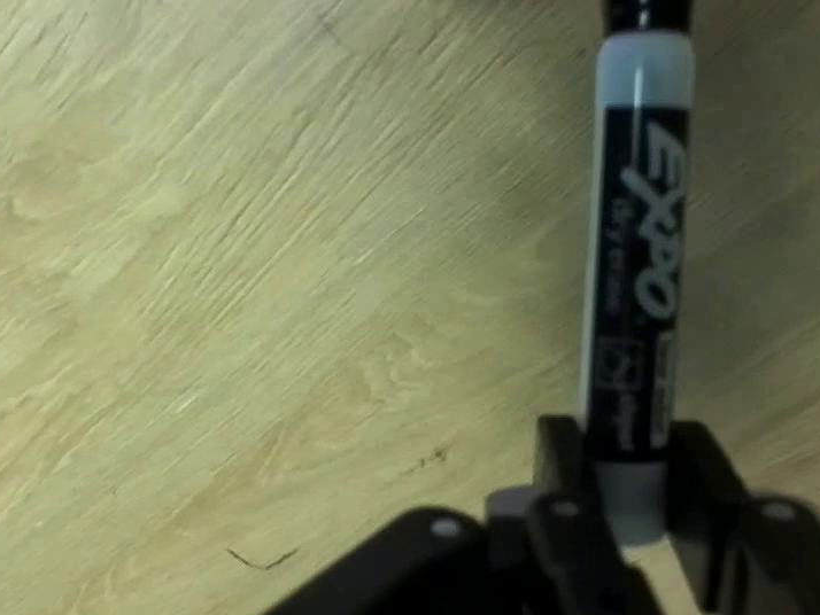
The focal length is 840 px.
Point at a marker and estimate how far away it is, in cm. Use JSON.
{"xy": [644, 63], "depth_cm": 14.9}
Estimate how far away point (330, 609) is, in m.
0.105
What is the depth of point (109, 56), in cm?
32.8
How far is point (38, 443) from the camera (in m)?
0.428
